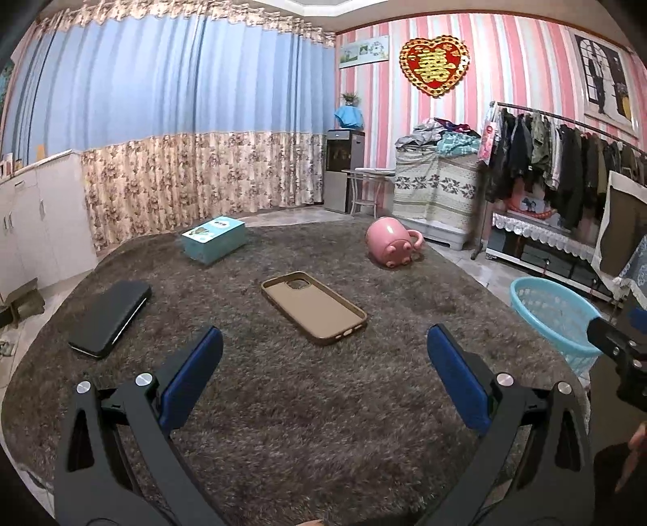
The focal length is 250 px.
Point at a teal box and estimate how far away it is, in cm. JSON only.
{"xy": [213, 238], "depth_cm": 40.3}
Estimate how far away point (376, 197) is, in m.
2.762
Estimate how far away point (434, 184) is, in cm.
191.6
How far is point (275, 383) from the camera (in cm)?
19.6
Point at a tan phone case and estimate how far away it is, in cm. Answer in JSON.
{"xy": [313, 307], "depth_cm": 30.7}
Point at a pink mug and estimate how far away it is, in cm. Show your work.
Pixel: (390, 242)
Endpoints: (382, 266), (404, 225)
Apparent size = √((404 − 382)² + (266 − 225)²) = 47 px
Actual size ≈ 8.3 cm
Depth = focal length × actual size ÷ apparent size = 250 × 8.3 ÷ 47 = 44.1 cm
